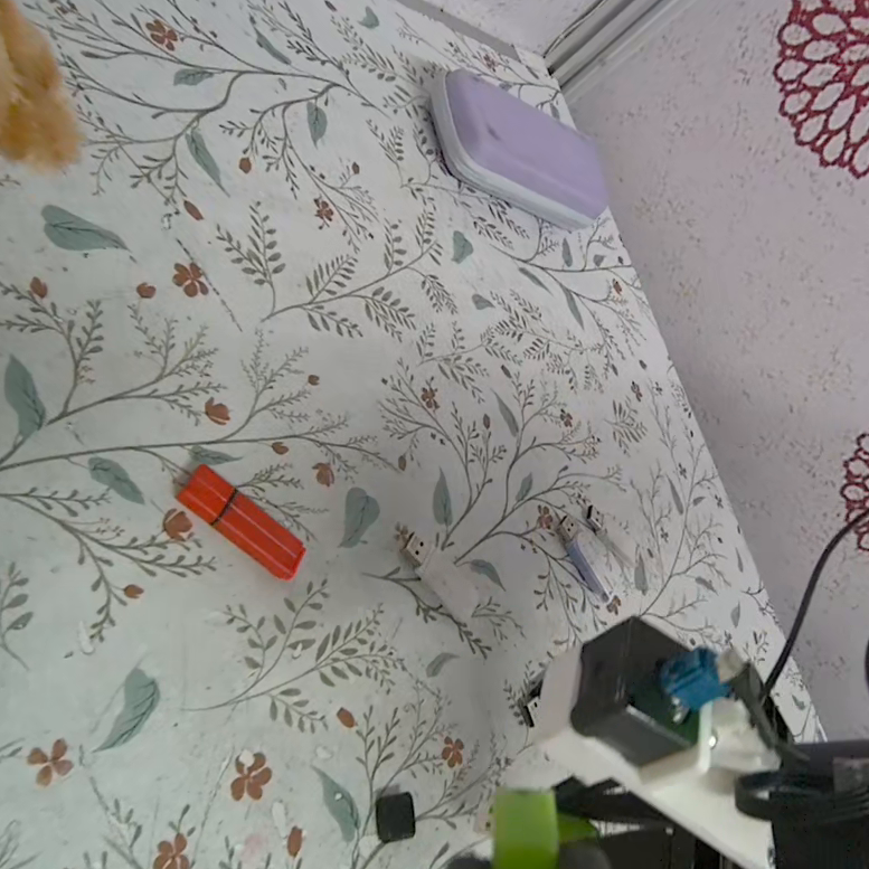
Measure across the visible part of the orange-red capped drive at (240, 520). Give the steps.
Actual size: about 5.3 cm
Opposite edges: (188, 480), (299, 566)
Size in pixels = sqrt((299 - 188)^2 + (566 - 480)^2) = 140 px
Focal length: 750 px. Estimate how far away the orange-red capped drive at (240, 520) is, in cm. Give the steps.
Depth = focal length * actual size / size in pixels = 750 * 5.3 / 140 = 28.4 cm
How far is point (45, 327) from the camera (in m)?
0.273
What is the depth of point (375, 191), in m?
0.445
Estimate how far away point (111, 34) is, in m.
0.341
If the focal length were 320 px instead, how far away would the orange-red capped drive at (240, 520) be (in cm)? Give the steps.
Depth = focal length * actual size / size in pixels = 320 * 5.3 / 140 = 12.1 cm
